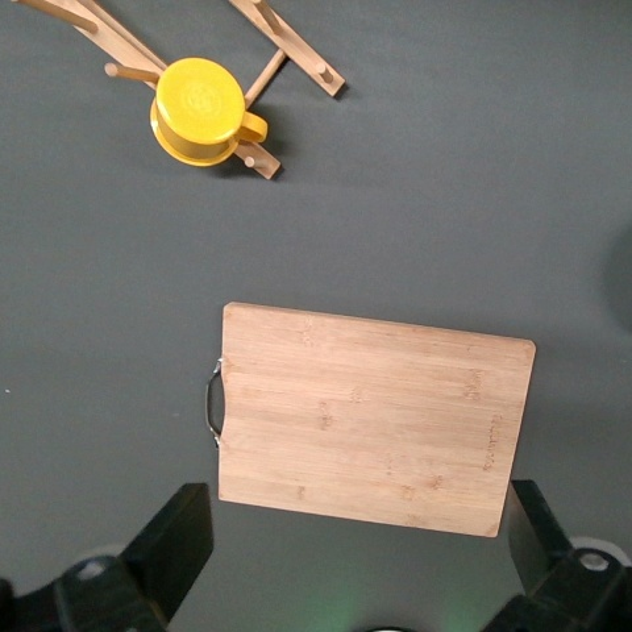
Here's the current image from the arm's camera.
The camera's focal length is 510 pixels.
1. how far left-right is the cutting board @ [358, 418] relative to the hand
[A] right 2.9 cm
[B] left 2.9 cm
[B] left 2.9 cm
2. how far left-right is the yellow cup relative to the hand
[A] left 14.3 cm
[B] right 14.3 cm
[A] left 14.3 cm
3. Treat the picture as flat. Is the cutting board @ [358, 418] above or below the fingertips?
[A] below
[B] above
[B] above
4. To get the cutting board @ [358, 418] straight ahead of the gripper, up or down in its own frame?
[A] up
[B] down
[B] down
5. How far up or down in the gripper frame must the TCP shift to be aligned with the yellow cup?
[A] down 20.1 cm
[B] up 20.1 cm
[B] up 20.1 cm
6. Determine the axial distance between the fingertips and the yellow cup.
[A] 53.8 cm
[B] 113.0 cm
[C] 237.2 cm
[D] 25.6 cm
[D] 25.6 cm
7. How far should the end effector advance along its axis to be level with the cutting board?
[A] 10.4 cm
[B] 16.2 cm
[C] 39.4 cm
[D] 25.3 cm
[C] 39.4 cm
